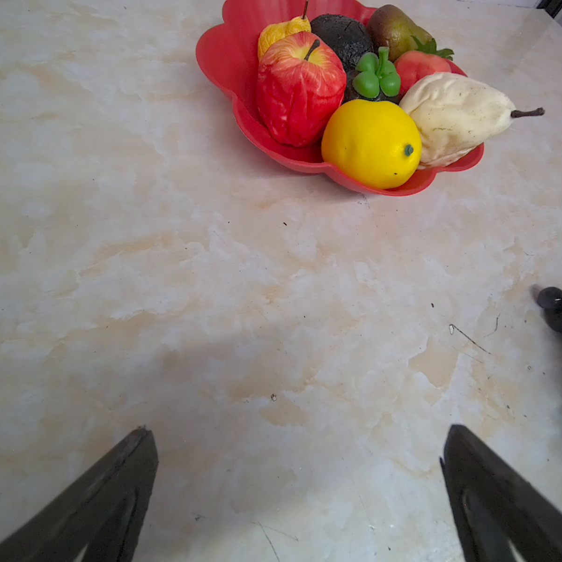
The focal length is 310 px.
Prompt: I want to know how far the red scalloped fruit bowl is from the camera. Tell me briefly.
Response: Measured from the camera, the red scalloped fruit bowl is 26.2 centimetres away.

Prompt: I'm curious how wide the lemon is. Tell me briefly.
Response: To grasp the lemon, the gripper must open about 7.0 centimetres.

